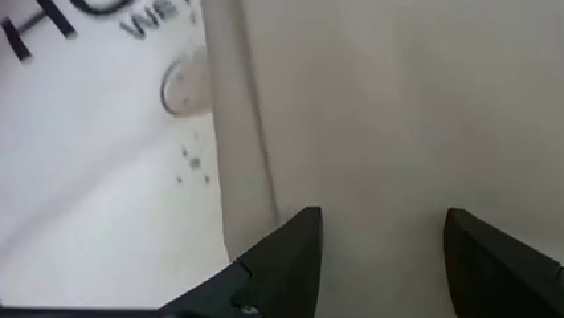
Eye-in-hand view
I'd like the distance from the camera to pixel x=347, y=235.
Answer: Approximately 12.7 centimetres.
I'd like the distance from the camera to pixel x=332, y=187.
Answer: Approximately 13.1 centimetres.
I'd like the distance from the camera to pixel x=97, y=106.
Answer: Approximately 17.1 centimetres.
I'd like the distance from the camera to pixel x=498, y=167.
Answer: Approximately 12.6 centimetres.
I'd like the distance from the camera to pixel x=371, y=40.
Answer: Approximately 14.4 centimetres.
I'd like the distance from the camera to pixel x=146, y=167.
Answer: Approximately 15.7 centimetres.
